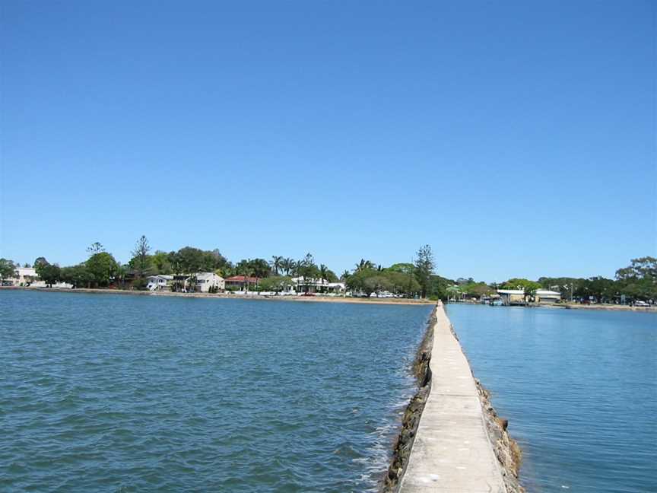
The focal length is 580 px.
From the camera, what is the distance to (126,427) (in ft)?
41.6

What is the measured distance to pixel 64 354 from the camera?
2372 centimetres

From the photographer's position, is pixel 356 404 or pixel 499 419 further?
pixel 356 404

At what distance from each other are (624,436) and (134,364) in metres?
16.5

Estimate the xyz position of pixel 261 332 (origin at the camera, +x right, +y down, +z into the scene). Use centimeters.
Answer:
(-462, 599, 4003)

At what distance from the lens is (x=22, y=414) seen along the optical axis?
13.5m

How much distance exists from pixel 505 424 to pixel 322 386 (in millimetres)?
7454

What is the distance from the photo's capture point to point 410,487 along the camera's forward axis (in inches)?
277

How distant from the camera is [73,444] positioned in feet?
37.2

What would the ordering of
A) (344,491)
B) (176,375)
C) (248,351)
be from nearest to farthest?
1. (344,491)
2. (176,375)
3. (248,351)

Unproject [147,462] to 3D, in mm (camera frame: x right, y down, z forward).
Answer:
(-3280, 3913, 10438)

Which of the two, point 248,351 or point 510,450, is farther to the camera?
point 248,351

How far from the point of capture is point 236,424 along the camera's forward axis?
44.1 feet

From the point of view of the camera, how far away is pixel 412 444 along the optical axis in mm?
9094

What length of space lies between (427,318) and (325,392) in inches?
2052

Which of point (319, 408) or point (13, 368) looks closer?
point (319, 408)

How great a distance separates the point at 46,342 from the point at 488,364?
2130 cm

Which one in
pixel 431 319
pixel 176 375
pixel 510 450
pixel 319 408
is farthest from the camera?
pixel 431 319

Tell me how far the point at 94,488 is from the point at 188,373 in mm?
11257

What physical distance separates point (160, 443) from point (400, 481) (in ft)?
20.0

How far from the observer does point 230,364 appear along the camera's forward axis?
23.0 metres

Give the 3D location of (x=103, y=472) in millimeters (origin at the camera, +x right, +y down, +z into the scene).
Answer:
(-3867, 3867, 9898)

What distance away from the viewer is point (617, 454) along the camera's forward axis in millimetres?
12625
